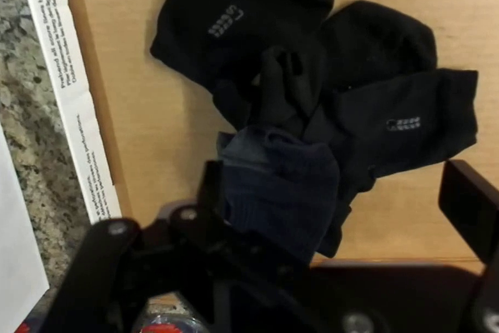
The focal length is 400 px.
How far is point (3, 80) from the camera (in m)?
0.293
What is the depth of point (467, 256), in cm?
32.7
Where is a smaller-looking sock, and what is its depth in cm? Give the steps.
Pixel: (379, 42)
Edge pixels: (326, 50), (428, 27)
Size in the image = √((428 − 326)² + (50 − 27)²) = 105 px
Physical size ≈ 6.4 cm
Depth = focal length × physical size ÷ size in the image = 400 × 6.4 ÷ 105 = 24.4 cm
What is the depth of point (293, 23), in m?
0.254
